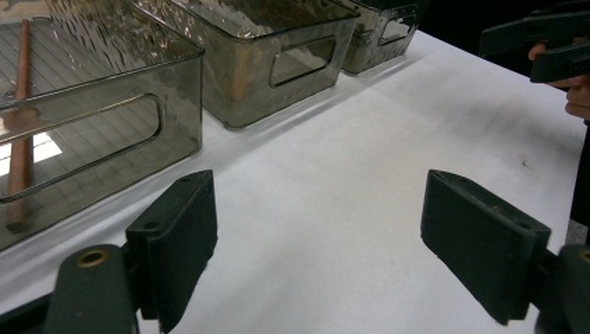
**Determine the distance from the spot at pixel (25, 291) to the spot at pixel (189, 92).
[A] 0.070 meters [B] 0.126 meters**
[B] 0.126 meters

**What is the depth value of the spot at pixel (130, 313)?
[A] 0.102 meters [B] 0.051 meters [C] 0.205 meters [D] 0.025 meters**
[B] 0.051 meters

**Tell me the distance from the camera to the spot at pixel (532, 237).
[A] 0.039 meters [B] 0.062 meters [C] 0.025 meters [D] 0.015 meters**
[B] 0.062 meters

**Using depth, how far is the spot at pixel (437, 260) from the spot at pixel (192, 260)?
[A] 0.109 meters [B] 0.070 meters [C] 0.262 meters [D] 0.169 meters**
[D] 0.169 meters

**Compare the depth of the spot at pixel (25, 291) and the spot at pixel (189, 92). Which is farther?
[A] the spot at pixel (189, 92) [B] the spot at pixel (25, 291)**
[A] the spot at pixel (189, 92)

